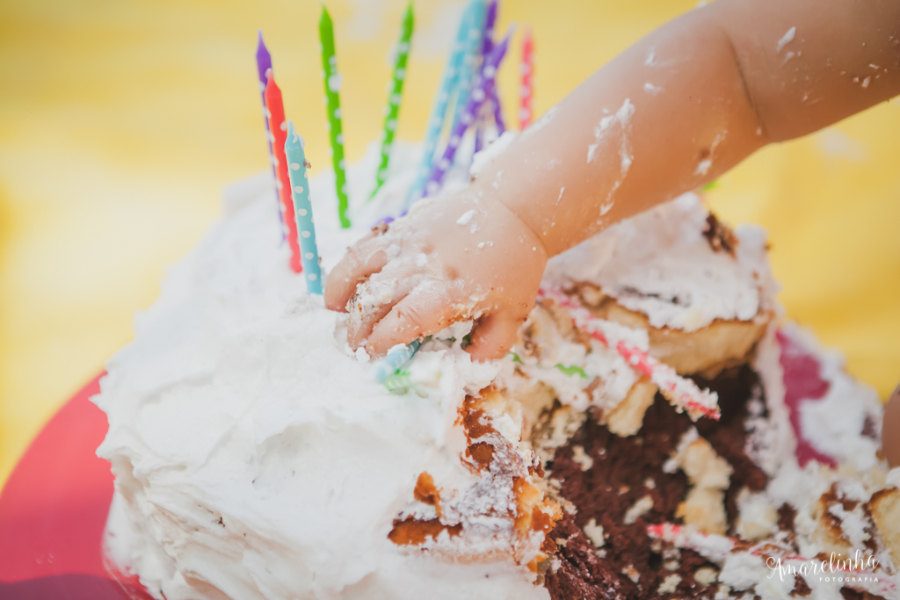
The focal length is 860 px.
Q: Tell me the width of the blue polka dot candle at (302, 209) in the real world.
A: ~0.4 cm
